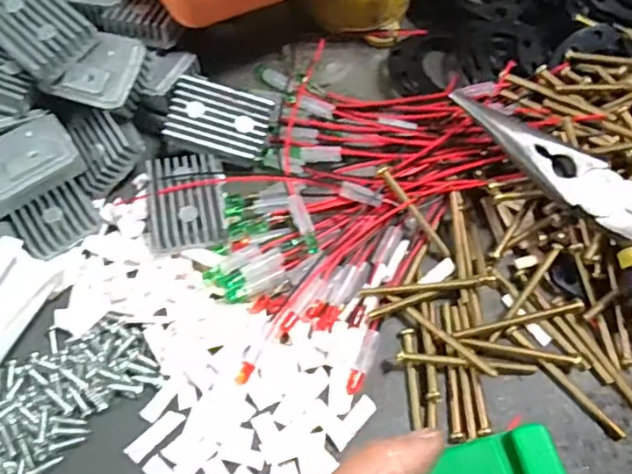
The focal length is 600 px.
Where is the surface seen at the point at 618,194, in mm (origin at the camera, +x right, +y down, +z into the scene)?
(119, -17, 234)

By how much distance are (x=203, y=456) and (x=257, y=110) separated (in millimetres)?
153

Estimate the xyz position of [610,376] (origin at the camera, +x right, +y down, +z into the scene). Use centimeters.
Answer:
(11.6, 5.5, 23.5)

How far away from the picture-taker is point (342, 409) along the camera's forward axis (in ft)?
0.77

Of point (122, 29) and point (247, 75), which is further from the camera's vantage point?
point (247, 75)

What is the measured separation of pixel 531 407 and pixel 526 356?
20 millimetres

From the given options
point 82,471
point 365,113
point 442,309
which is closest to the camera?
point 82,471

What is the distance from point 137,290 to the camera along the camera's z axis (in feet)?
0.84

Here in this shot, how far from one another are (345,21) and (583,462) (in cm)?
23.0

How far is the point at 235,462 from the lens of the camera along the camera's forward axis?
22.5 centimetres

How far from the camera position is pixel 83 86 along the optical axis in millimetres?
261

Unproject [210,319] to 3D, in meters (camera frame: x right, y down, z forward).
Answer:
(-0.044, 0.034, 0.249)

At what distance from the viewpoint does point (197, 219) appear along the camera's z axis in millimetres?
255

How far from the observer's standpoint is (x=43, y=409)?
23.3 centimetres

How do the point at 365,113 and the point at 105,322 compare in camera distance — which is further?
the point at 365,113

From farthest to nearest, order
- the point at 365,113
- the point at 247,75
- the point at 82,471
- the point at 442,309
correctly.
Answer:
the point at 247,75, the point at 365,113, the point at 442,309, the point at 82,471

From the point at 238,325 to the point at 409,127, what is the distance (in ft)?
0.40

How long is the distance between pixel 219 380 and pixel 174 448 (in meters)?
0.03

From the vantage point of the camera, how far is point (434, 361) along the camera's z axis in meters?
0.24

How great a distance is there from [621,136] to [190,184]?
0.19 metres

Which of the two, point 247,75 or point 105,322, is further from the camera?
point 247,75

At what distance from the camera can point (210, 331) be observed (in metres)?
0.25

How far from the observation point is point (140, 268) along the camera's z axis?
26.0cm
